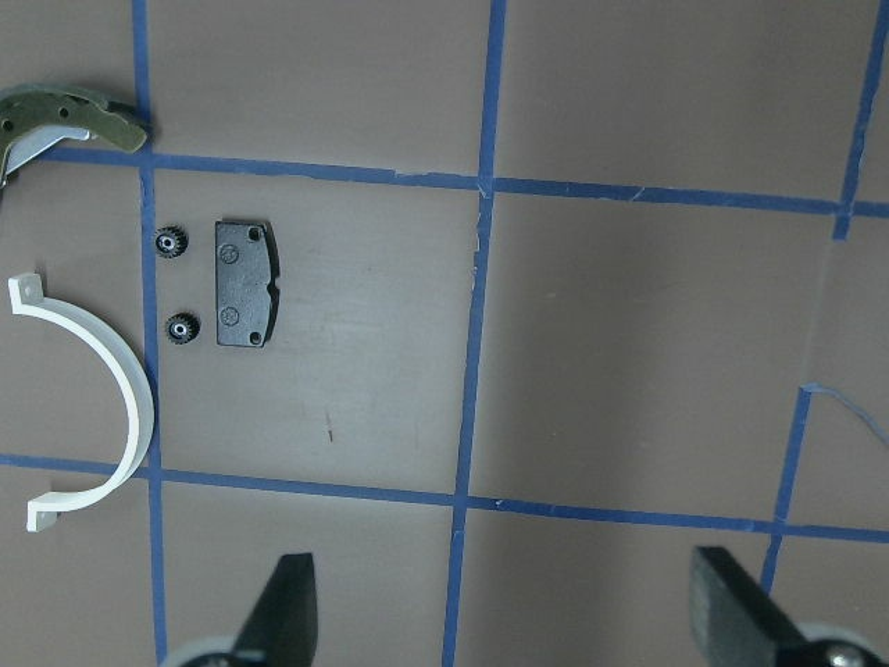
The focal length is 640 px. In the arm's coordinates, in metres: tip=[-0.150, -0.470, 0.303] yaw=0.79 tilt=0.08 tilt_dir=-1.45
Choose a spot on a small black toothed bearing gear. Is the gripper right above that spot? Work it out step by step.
Small black toothed bearing gear: at (171, 239)
Spot straight below the gripper: (488, 341)
Gap right in the image ~ -0.222 m
Gap up in the image ~ 0.077 m
Image right, in the arm's axes = (cos(yaw), sin(yaw)) = (cos(0.79), sin(0.79)) = (0.704, 0.710)
Image up, in the arm's axes = (-sin(yaw), cos(yaw)) = (-0.710, 0.704)
Move = gap right * image right + gap up * image up = -0.222 * (0.704, 0.710) + 0.077 * (-0.710, 0.704) = (-0.211, -0.103) m
New position = tip + move = (-0.150, -0.470) + (-0.211, -0.103) = (-0.361, -0.573) m
Distance to move = sqrt((-0.211)**2 + (-0.103)**2) = 0.235 m
Lined up (within 0.02 m)? 0.235 >= 0.02, so no
